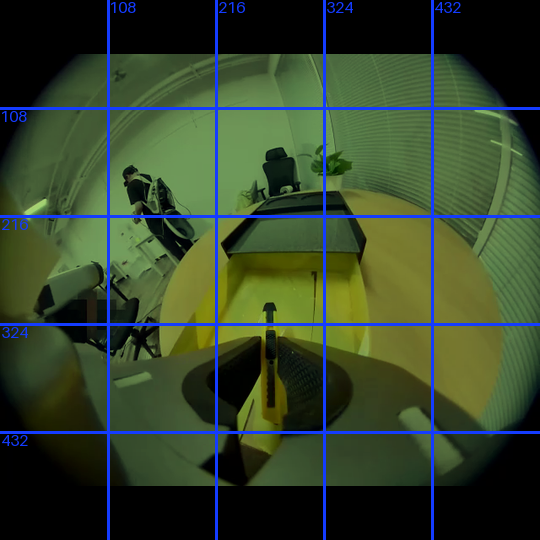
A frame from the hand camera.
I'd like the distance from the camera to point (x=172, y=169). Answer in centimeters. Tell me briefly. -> Roughly 156.1 cm from the viewpoint.
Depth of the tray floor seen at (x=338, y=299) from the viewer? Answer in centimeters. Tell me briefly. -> Approximately 16.0 cm.
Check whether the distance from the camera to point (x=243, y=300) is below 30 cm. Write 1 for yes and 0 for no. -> 1
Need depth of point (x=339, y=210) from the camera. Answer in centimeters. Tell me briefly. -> Point (x=339, y=210) sits about 22.2 cm away.
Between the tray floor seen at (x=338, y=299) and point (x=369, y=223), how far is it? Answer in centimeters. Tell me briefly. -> Close to 28.4 cm.
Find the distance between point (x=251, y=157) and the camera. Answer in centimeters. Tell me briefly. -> It's roughly 165.9 cm from the lens.
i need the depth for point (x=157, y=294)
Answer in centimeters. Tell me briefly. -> About 163.0 cm from the camera.
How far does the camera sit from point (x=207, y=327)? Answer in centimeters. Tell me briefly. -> It's roughly 16.3 cm from the lens.
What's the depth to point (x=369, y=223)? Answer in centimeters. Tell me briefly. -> It's roughly 29.1 cm from the lens.
